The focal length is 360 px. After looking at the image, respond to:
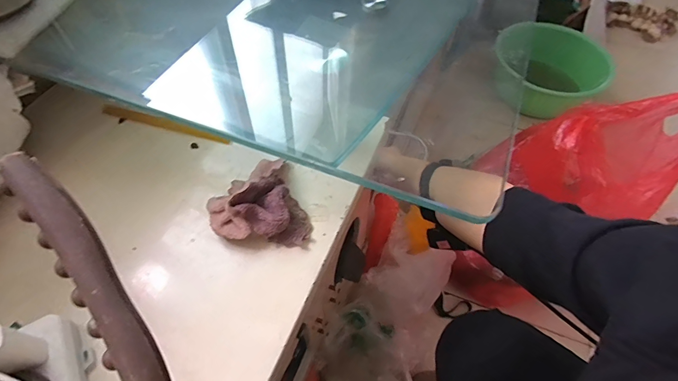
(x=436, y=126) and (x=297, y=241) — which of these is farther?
(x=436, y=126)

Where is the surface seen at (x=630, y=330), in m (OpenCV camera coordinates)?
(0.167, 0.081, 0.208)

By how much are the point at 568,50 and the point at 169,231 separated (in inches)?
51.20

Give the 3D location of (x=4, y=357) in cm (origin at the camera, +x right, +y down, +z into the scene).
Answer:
(-25.3, 12.6, 27.5)

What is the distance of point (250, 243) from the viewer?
0.39 meters

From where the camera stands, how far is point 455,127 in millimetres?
1208

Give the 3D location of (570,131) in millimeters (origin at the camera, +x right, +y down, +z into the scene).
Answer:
(376, -96, 590)

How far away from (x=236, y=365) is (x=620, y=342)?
28.9cm

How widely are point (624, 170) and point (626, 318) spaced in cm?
70.7

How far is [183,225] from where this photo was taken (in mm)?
408

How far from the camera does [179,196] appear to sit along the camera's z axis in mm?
438

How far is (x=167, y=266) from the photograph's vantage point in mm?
377

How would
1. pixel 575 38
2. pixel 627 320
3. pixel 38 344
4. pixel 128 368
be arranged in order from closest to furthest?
1. pixel 128 368
2. pixel 627 320
3. pixel 38 344
4. pixel 575 38

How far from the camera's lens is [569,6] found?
1.26 m

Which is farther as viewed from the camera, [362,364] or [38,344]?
[362,364]

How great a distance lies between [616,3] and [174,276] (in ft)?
5.99

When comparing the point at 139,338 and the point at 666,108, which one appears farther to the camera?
the point at 666,108

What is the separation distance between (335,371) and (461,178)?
0.51 metres

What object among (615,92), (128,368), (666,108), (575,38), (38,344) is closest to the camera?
(128,368)

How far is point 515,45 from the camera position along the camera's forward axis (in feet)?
3.97

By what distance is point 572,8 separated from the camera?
125.4cm

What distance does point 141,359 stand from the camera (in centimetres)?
18.9

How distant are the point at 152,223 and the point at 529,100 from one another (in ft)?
3.54
